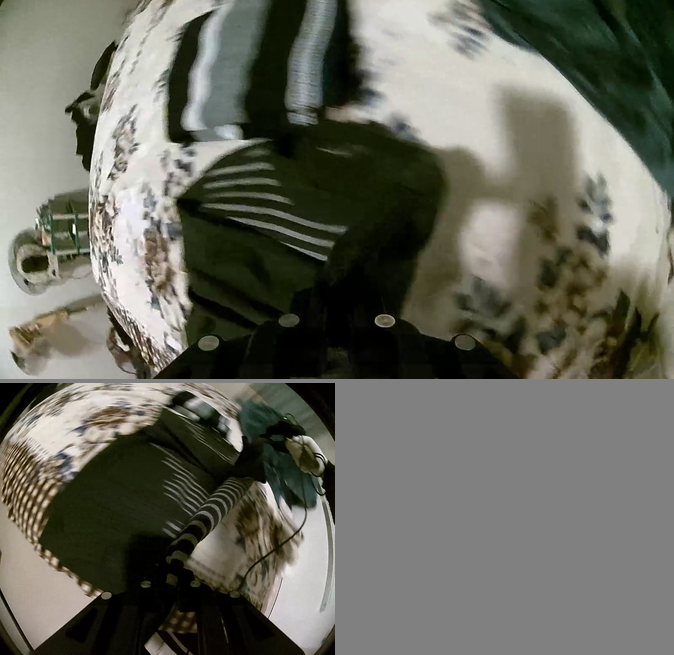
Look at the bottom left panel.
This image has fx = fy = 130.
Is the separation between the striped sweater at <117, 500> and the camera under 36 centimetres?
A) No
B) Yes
B
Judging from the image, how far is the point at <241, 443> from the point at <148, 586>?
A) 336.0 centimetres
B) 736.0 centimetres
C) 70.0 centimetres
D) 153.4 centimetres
C
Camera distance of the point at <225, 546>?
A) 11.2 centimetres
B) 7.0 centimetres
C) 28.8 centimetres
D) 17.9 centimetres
C
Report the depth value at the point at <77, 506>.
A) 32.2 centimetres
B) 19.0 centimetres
B
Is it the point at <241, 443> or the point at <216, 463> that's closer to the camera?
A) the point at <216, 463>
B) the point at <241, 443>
A
